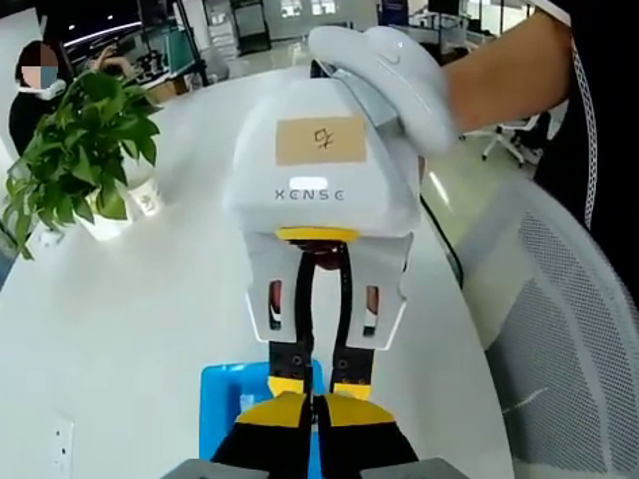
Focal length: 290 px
How far does the surface at (214, 432) lie from the point of view of this shot? Use m.
Somewhere near 0.222 m.
Of the surface at (424, 255) and the surface at (437, 361), which sits deeper in the scene?
The surface at (424, 255) is farther.
Tell me the distance from the viewpoint to the surface at (534, 199). Use m.
Roughly 0.261 m.
